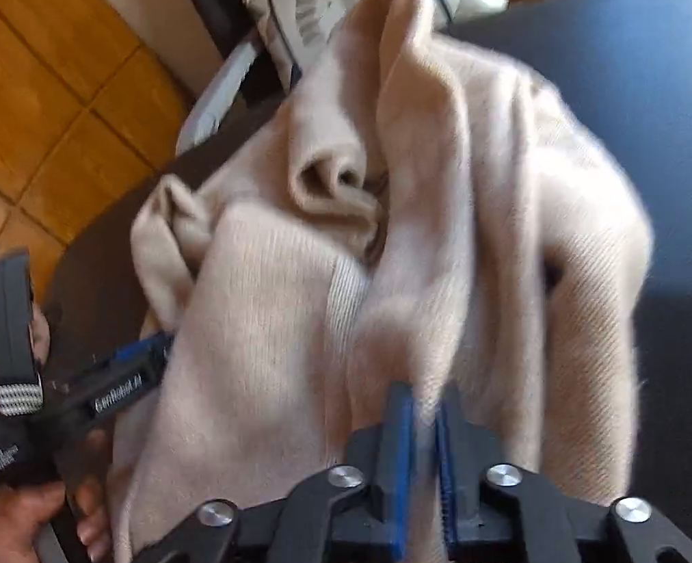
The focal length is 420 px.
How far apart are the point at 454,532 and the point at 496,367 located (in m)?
0.069

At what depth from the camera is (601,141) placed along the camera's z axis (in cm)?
20.3

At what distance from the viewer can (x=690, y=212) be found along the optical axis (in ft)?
0.502

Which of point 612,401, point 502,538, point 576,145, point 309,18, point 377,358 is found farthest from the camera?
point 309,18

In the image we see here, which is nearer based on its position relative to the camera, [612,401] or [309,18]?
[612,401]

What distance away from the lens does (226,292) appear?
7.98 inches

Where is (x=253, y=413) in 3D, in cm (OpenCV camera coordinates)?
(-4.4, 5.9, 18.3)

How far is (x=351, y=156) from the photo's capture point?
22.5 cm

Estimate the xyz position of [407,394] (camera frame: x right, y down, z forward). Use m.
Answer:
(0.017, 0.032, 0.115)

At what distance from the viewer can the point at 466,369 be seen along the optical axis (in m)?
0.131

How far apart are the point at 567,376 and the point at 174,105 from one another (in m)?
1.522

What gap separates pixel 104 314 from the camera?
0.470 meters

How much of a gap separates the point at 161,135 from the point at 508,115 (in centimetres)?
134.4

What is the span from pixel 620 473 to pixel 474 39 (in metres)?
0.371

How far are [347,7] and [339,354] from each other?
0.755 metres

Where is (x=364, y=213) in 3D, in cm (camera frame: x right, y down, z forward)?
(1.0, -3.6, 22.2)

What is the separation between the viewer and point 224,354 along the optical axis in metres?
0.194

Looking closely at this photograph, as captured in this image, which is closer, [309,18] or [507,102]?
[507,102]

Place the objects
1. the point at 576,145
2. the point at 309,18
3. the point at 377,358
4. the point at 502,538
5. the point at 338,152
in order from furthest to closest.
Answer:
the point at 309,18 > the point at 338,152 > the point at 576,145 > the point at 377,358 > the point at 502,538

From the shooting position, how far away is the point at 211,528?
0.067 metres

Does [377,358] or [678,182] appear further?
[678,182]

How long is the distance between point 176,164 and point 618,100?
0.553 m

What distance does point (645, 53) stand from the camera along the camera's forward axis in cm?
21.6
